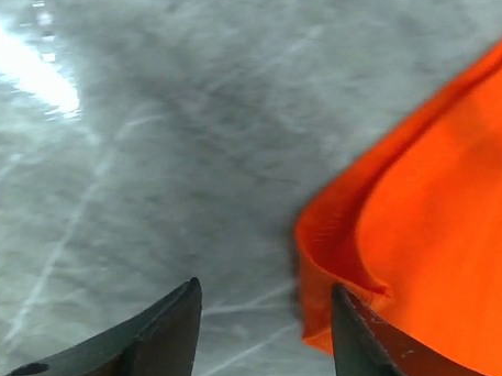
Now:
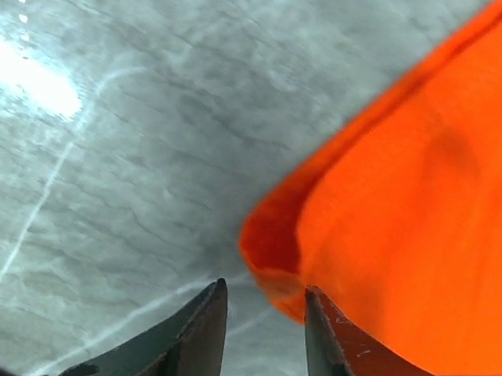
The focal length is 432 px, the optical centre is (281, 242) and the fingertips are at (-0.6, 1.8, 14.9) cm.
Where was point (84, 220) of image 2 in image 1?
[105, 255]
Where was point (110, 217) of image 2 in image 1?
[130, 251]
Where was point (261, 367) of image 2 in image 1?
out of view
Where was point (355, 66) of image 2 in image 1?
[364, 107]
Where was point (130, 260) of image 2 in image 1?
[148, 289]
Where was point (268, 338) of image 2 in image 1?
[278, 358]
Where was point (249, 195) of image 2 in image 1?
[260, 227]
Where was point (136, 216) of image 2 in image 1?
[154, 250]
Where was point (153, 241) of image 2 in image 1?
[169, 272]
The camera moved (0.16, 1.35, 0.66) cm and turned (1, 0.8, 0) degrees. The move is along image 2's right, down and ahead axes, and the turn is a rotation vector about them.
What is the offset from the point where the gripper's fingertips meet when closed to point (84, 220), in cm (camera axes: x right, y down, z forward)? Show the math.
Match in image 1: (105, 255)
Lens distortion: small
With the camera's turn undone = (105, 255) rotated by (-1, -0.8, 0) degrees = (98, 263)
Shift in y = 263 - 220 = 43 px
Pixels from centre = 263 - 242 = 21 px
Depth = (focal length × move down - pixels from centre × move ahead) / shift = (432 × 1.35 - 21 × 0.66) / 43 = (583.2 - 13.86) / 43 = 569.34 / 43 = 13.2 cm
Right of the camera = (x - centre x) × depth / focal length = (84 - 281) × 13.2 / 432 = -6.0 cm
Down from the camera = (y - centre y) × depth / focal length = (220 - 242) × 13.2 / 432 = -0.7 cm
From the fingertips = (right, down, depth) - fingertips = (-6.0, -0.7, 13.2) - (-0.6, 1.8, 14.9) = (-5.4, -2.5, -1.7) cm
Between the fingers? no
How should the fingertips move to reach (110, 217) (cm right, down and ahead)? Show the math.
Match in image 1: (130, 251)
Lens distortion: small
With the camera's turn undone = (130, 251) rotated by (-1, -0.8, 0) degrees = (123, 259)
Shift in y = 259 - 217 = 42 px
Pixels from centre = 259 - 242 = 17 px
Depth = (focal length × move down - pixels from centre × move ahead) / shift = (432 × 1.35 - 17 × 0.66) / 42 = (583.2 - 11.22) / 42 = 571.98 / 42 = 13.6 cm
Right of the camera = (x - centre x) × depth / focal length = (110 - 281) × 13.6 / 432 = -5.4 cm
Down from the camera = (y - centre y) × depth / focal length = (217 - 242) × 13.6 / 432 = -0.8 cm
From the fingertips = (right, down, depth) - fingertips = (-5.4, -0.8, 13.6) - (-0.6, 1.8, 14.9) = (-4.8, -2.6, -1.3) cm
Between the fingers? no
